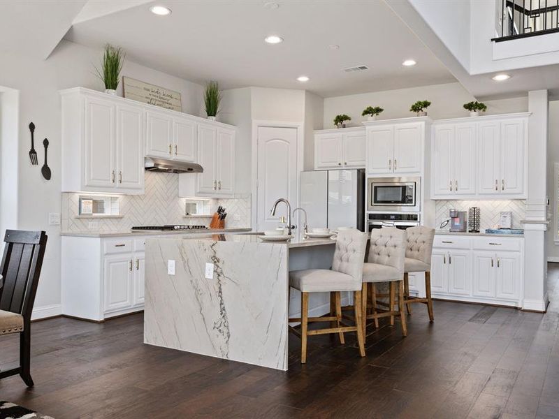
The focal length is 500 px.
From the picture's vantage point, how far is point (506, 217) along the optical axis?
6.22 metres

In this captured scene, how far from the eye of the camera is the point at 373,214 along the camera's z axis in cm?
662

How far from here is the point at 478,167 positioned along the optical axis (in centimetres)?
623

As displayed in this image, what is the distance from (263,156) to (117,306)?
9.96ft

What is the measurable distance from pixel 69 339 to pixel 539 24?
915 cm

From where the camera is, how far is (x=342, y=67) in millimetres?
6053

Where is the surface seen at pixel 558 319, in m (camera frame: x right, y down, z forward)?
(2.94, 1.16, 5.21)

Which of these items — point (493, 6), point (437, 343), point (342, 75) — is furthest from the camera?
point (342, 75)

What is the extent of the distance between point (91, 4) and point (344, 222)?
3979mm

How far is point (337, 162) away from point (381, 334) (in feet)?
10.9

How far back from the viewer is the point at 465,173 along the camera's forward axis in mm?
6323

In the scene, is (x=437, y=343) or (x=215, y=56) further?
(x=215, y=56)

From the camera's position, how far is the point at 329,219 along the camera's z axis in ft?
22.4

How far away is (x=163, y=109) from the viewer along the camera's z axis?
587 centimetres

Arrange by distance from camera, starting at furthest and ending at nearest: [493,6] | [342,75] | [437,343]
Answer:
[342,75], [493,6], [437,343]

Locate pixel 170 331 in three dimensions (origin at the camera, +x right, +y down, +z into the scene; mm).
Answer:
(-878, 979, 3979)

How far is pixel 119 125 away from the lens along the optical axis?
5.32 metres

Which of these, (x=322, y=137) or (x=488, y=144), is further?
(x=322, y=137)

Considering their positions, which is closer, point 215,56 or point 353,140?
point 215,56

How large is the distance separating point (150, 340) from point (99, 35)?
3.09m

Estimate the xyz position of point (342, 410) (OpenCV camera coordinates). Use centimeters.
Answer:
(34, 111, 273)

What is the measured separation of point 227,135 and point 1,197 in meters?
3.06

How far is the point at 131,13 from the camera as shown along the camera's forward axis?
4436 mm
